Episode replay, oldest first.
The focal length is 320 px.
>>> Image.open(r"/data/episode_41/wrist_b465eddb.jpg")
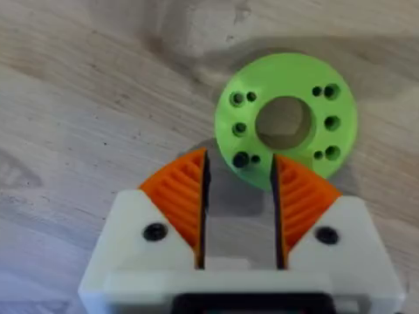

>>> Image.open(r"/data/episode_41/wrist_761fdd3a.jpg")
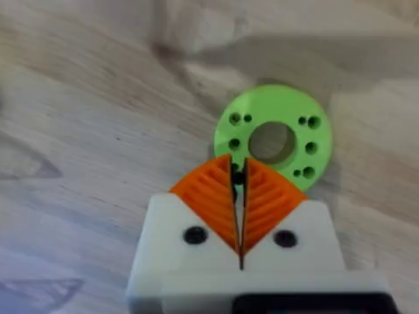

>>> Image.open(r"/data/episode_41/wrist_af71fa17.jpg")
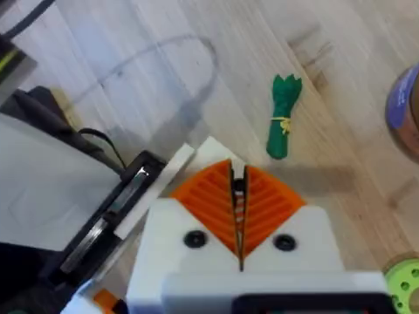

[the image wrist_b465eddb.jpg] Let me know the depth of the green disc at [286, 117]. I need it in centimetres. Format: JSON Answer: {"value_cm": 21.8}
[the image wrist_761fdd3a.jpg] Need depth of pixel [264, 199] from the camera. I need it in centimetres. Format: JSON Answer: {"value_cm": 16.2}
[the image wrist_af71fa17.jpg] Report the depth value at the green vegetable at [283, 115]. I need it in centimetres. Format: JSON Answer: {"value_cm": 36.5}
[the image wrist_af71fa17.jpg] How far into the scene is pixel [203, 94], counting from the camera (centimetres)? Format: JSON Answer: {"value_cm": 39.9}
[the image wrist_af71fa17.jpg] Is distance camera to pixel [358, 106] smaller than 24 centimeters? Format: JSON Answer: {"value": false}
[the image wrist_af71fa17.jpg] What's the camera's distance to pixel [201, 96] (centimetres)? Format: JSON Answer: {"value_cm": 39.9}
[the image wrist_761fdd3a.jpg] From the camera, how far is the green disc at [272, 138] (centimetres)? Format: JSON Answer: {"value_cm": 25.6}
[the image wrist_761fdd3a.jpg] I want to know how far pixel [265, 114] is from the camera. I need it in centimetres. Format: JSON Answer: {"value_cm": 23.4}
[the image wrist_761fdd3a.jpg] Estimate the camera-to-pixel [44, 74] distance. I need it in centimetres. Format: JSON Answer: {"value_cm": 26.2}
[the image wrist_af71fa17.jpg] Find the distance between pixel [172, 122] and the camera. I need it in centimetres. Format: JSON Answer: {"value_cm": 40.3}
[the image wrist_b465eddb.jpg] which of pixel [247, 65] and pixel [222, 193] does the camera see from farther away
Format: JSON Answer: {"value": "pixel [222, 193]"}
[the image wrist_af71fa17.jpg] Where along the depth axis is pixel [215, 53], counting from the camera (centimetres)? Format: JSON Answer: {"value_cm": 39.8}
